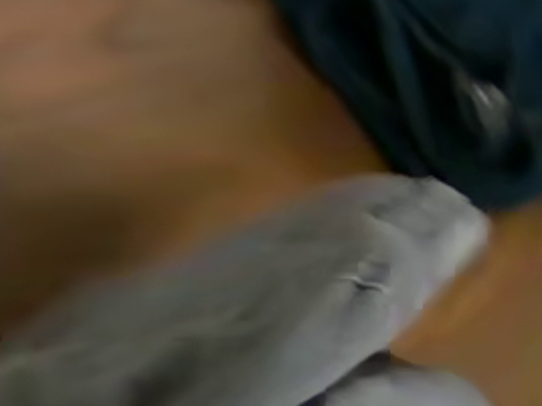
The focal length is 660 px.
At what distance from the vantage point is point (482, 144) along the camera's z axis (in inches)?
17.06

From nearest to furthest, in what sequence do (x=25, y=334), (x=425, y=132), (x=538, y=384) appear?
(x=25, y=334) < (x=538, y=384) < (x=425, y=132)

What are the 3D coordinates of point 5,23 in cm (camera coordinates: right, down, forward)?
(-16.6, -11.4, 39.7)

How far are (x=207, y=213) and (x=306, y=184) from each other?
0.07 metres

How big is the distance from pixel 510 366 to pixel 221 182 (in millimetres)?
193

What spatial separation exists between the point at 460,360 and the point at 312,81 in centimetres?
20.0

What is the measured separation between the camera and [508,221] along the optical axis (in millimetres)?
455

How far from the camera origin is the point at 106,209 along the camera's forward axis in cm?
35.6

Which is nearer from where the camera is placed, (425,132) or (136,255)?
(136,255)

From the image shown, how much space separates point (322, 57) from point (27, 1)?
0.19 m

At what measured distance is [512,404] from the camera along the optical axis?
382 millimetres

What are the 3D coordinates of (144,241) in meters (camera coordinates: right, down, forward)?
(-0.069, 0.021, 0.354)

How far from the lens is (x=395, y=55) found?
0.43 meters

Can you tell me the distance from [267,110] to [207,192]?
0.08 metres

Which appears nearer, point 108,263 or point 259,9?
point 108,263

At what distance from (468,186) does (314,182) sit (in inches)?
3.82

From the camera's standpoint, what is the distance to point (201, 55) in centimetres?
43.9

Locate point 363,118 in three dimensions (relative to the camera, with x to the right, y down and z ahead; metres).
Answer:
(0.056, -0.054, 0.448)

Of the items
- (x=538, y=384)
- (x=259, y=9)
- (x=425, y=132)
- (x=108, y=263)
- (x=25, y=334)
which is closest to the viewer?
(x=25, y=334)

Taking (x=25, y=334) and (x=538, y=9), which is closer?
(x=25, y=334)

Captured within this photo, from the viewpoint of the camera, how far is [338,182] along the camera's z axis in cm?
42.3

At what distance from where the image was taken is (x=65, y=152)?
36.5cm

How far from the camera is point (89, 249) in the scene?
34.0 cm
